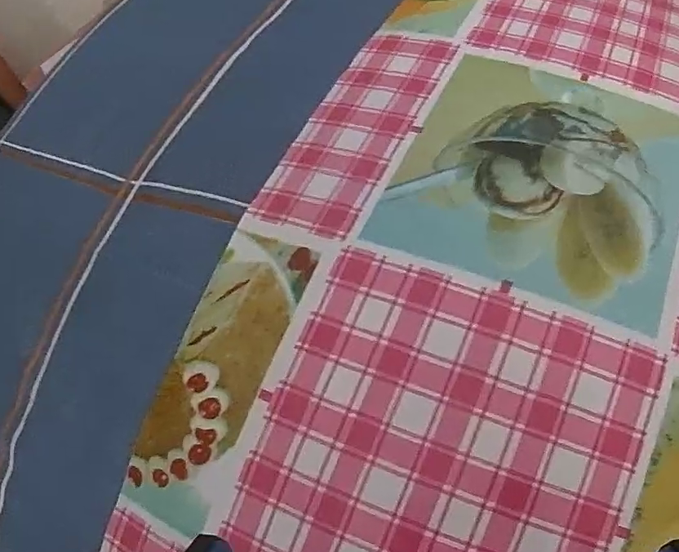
The offset in depth of the point at (565, 134) relative to the point at (657, 484) is 2.7 inches.
The offset in depth of the point at (242, 91) relative to the point at (242, 505) is 3.8 inches.
As the crow flies, the point at (242, 91) to the point at (242, 505) is 8.0 inches.
The depth at the point at (508, 87) is 8.3 inches.
